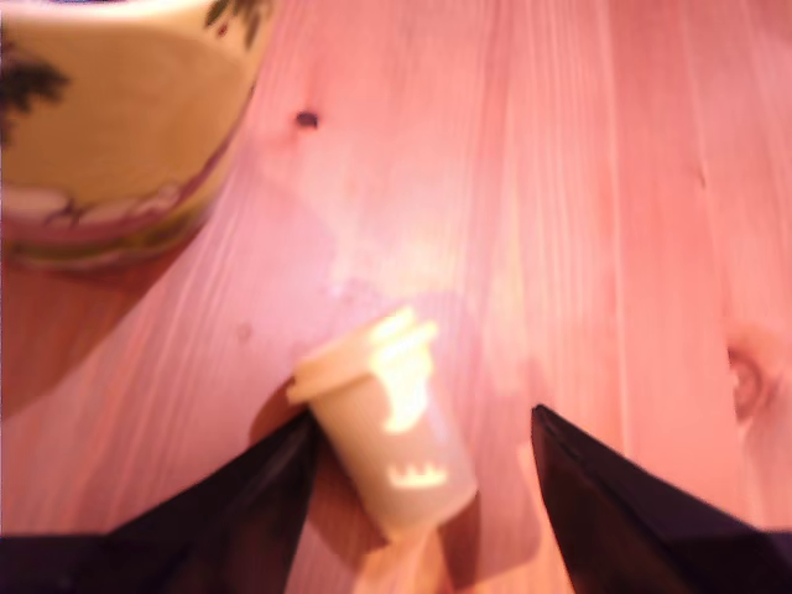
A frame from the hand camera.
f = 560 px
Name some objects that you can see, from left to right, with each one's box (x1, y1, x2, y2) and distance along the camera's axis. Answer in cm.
1. yellow floral ceramic pot: [0, 0, 275, 269], 8.5 cm
2. small white plastic bottle: [288, 308, 478, 541], 11.4 cm

